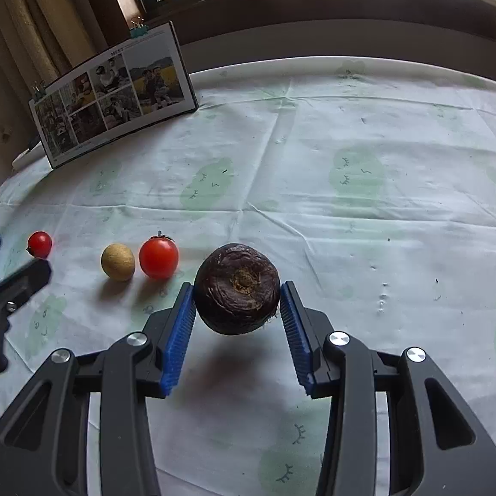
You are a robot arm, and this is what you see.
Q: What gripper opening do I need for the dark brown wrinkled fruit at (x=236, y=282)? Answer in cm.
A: roughly 3.8 cm
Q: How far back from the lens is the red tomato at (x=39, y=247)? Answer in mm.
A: roughly 213 mm
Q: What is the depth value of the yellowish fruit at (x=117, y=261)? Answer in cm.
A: roughly 16.6 cm
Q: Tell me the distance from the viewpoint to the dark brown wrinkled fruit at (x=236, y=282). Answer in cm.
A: roughly 11.3 cm
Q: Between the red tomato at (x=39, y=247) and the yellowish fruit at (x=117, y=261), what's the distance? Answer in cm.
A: roughly 13.0 cm
